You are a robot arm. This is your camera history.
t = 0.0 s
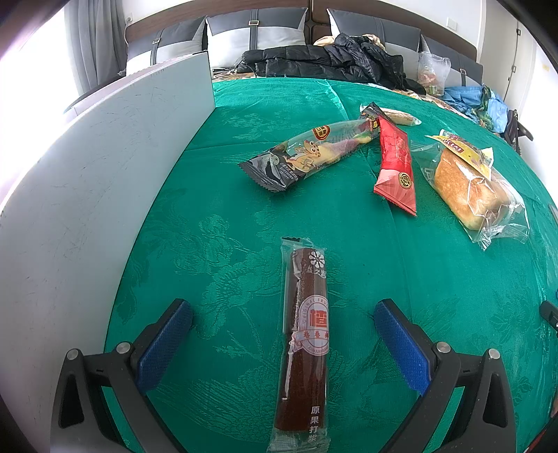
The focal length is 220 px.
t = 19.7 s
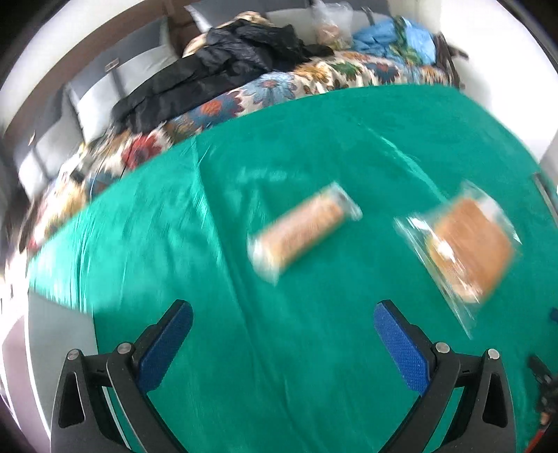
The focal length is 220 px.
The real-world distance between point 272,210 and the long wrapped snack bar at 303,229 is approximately 4.2 cm.
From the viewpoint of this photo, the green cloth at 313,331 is 15.4 cm away.
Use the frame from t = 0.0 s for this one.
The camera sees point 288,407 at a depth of 6.9 cm.
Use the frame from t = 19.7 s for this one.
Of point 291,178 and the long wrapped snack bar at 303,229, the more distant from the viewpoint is point 291,178.
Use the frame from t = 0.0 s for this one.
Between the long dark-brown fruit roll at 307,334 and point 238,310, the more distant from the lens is point 238,310.
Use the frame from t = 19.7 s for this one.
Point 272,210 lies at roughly 20.8 cm from the camera.
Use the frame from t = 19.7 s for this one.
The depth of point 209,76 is 51.8 cm.
